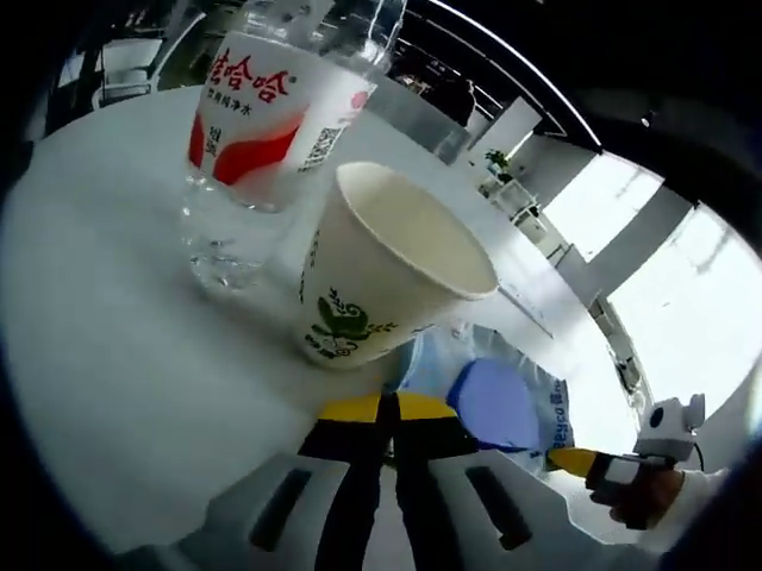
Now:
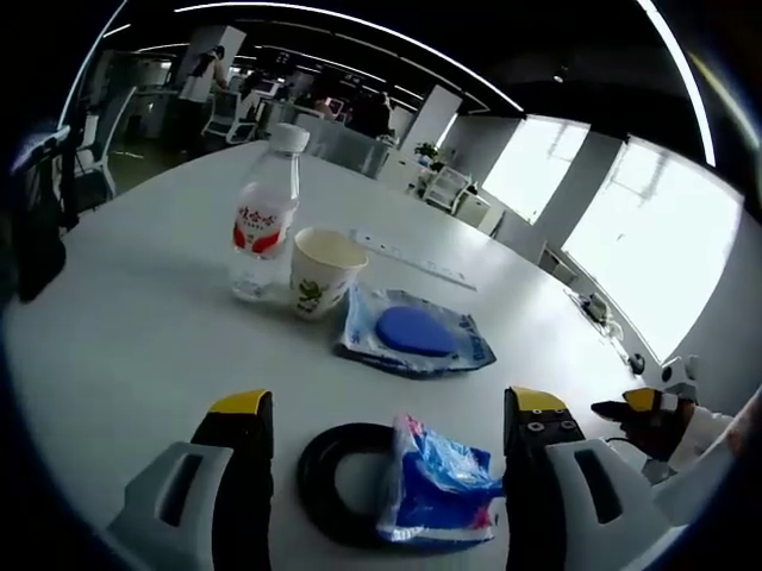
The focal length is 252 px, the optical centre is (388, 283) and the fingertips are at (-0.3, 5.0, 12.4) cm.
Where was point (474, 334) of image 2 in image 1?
[563, 419]
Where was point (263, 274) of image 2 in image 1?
[251, 245]
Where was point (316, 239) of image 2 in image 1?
[388, 198]
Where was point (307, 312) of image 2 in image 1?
[324, 355]
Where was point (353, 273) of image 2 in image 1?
[465, 308]
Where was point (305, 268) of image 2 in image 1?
[349, 265]
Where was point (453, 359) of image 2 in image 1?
[531, 459]
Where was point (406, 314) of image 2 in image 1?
[494, 375]
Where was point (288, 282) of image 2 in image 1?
[297, 281]
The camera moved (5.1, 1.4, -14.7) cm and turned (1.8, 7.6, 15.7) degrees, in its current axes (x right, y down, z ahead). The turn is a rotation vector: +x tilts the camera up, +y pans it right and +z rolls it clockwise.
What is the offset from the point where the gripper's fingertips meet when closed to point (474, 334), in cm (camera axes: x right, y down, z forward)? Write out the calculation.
Match in image 1: (563, 419)
Lens distortion: too large to triangulate
Estimated depth ≈ 34.4 cm
Right of the camera ≈ 12.4 cm
Down from the camera ≈ 7.5 cm
Offset = (right, down, depth) - fingertips = (12.4, 7.5, 34.4) - (-0.3, 5.0, 12.4) = (12.7, 2.5, 22.0) cm
Would the fingertips close on that exact spot? no
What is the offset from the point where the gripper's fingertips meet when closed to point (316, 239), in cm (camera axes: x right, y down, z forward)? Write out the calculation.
Match in image 1: (388, 198)
Lens distortion: small
With the camera's turn undone = (388, 198) rotated by (-1.8, -7.6, -15.7) degrees = (333, 213)
Shift in y = 213 - 239 = -26 px
Pixels from centre = 213 - 283 = -70 px
Depth = (focal length × move down - pixels from centre × move ahead) / shift = (252 × 1.4 - (-70) × (-14.7)) / (-26) = (352.8 - 1029) / (-26) = -676.2 / (-26) = 26.0 cm
Right of the camera ≈ -7.7 cm
Down from the camera ≈ -4.6 cm
Offset = (right, down, depth) - fingertips = (-7.7, -4.6, 26.0) - (-0.3, 5.0, 12.4) = (-7.4, -9.6, 13.6) cm
Would the fingertips close on that exact spot? no
